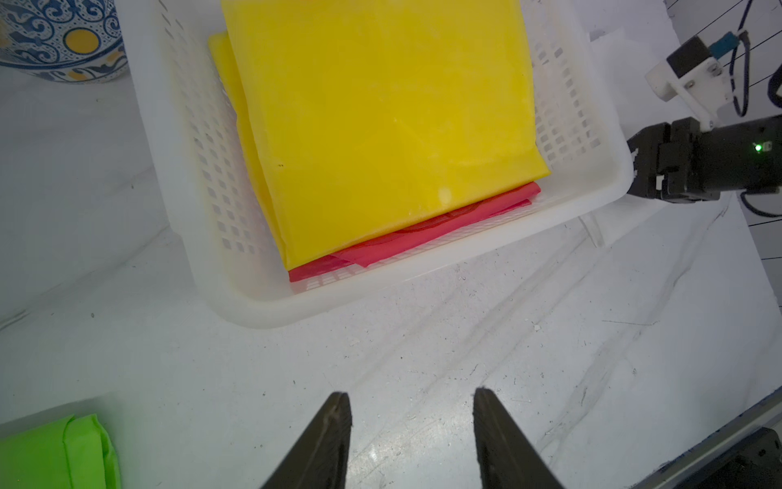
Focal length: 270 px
Euclidean distance, fingertips → the white basket near column 421, row 267?
A) 0.267 m
B) 0.094 m
C) 0.158 m
B)

The gripper tips — how far from the yellow folded raincoat near column 381, row 126?
A) 0.096 m
B) 0.051 m
C) 0.179 m
D) 0.027 m
C)

